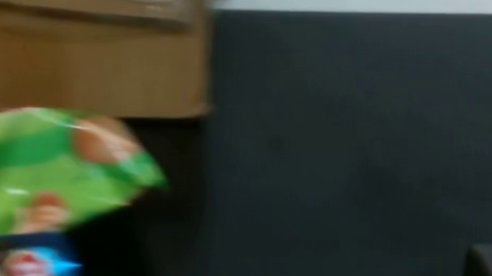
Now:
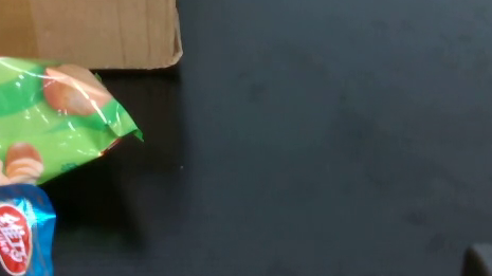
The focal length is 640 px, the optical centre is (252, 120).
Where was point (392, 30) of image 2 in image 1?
[415, 89]
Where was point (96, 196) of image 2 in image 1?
[117, 245]
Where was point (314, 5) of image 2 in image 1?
[339, 62]
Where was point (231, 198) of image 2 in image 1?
[248, 252]
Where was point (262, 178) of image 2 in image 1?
[281, 233]
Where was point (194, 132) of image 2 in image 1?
[215, 184]
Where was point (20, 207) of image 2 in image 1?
[43, 255]
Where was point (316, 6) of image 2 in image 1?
[341, 63]
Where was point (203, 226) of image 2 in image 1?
out of view
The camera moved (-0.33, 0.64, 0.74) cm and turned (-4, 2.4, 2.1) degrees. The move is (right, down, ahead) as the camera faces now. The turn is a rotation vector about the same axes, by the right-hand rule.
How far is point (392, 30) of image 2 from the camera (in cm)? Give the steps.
Match in image 1: (415, 89)
Lens distortion: small
Without the rotation = (415, 89) rotated by (4, -2.4, -2.1) degrees = (386, 39)
Parallax in y = 39 - 30 = 9 px, too small to triangulate
Estimated depth ≈ 52.9 cm
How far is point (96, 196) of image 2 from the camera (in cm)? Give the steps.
Match in image 1: (117, 245)
Lens distortion: small
Without the rotation = (117, 245) rotated by (4, -2.4, -2.1) degrees = (94, 205)
Parallax in y = 205 - 196 = 9 px, too small to triangulate
Estimated depth ≈ 36.9 cm
